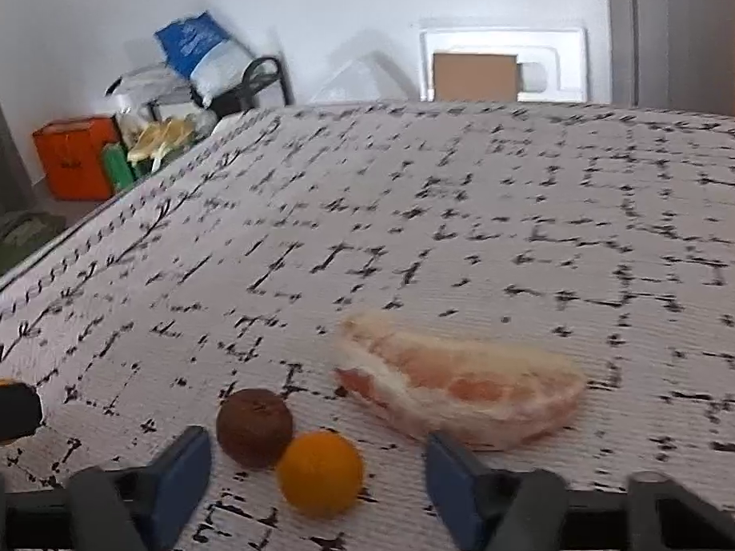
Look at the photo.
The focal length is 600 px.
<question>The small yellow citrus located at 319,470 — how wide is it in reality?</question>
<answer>Probably around 2.4 centimetres.</answer>
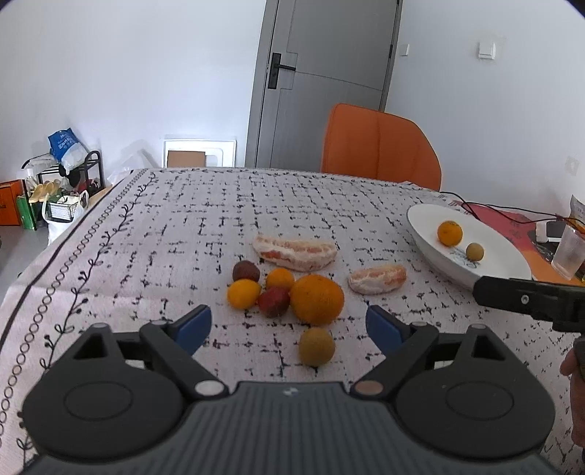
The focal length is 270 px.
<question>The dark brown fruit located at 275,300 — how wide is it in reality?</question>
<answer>Probably around 2.5 centimetres.</answer>
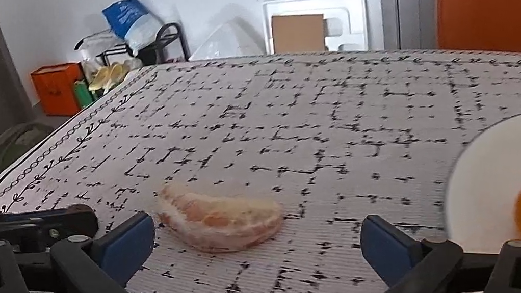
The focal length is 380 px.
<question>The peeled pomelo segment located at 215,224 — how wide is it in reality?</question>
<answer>Probably around 3.6 centimetres.</answer>
